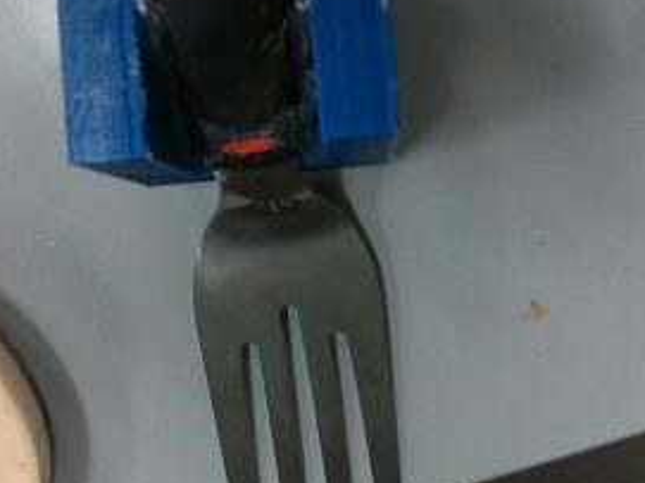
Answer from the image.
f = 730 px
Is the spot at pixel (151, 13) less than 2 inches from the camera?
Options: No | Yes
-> No
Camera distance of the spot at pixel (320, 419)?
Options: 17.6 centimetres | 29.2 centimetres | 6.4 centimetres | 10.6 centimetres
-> 17.6 centimetres
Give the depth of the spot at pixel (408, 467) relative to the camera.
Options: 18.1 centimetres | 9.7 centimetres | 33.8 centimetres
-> 18.1 centimetres
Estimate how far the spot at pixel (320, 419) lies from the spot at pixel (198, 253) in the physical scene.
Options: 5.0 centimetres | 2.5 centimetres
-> 5.0 centimetres
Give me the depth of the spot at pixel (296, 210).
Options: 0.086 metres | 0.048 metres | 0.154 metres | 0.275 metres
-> 0.154 metres
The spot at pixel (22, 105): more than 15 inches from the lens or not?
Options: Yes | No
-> No
